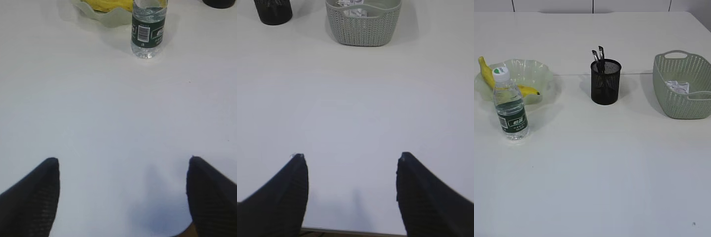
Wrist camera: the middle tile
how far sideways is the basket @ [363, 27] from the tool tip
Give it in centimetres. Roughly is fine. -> right 3 centimetres
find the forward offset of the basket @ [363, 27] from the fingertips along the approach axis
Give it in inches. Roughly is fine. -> 16 inches
